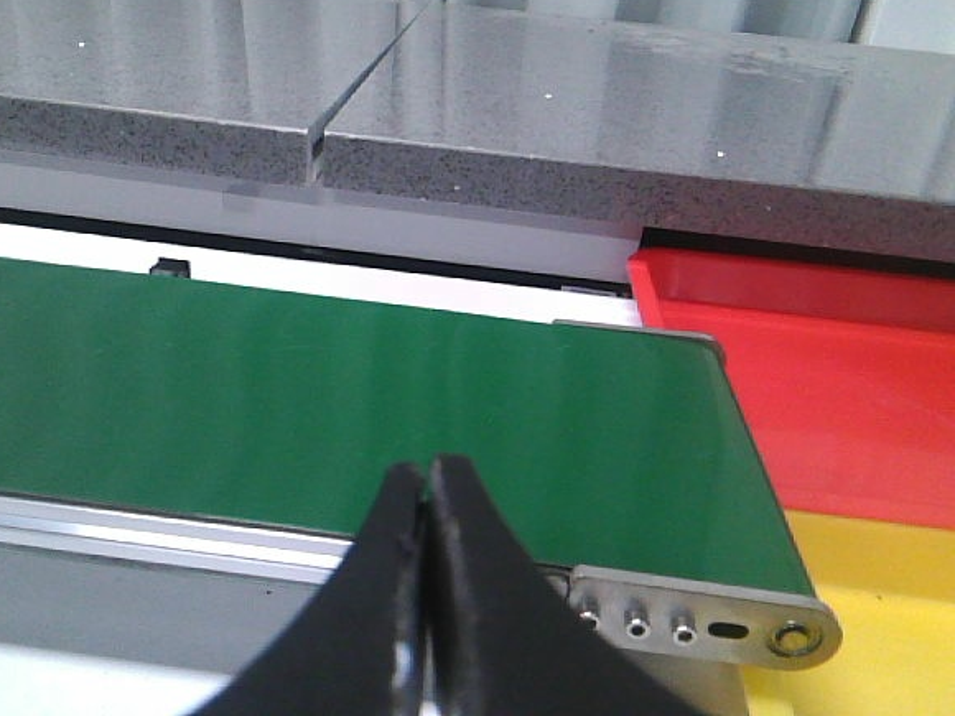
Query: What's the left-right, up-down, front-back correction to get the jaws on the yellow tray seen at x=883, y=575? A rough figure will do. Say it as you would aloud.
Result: Right by eighteen centimetres, down by fifteen centimetres, forward by seventeen centimetres
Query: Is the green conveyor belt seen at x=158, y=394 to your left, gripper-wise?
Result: Yes
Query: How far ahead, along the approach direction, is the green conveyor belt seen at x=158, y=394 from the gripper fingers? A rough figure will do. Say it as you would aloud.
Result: Eighteen centimetres
